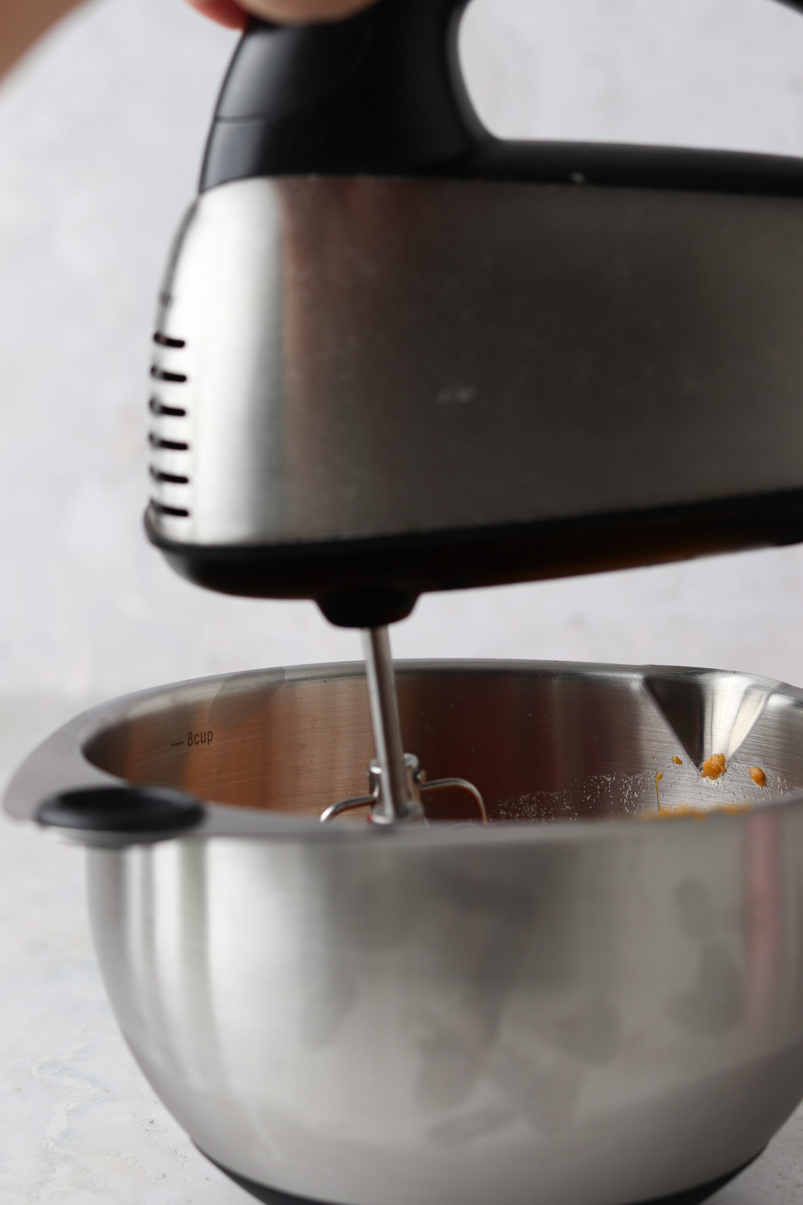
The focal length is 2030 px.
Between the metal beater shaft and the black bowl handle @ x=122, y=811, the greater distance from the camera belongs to the metal beater shaft.
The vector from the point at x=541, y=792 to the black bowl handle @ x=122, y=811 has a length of 25.2 centimeters.
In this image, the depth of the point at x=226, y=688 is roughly 67.3 centimeters.
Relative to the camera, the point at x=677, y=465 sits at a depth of 53.0 centimeters.
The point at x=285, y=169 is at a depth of 52.0 centimeters.
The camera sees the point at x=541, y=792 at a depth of 71.7 centimeters.
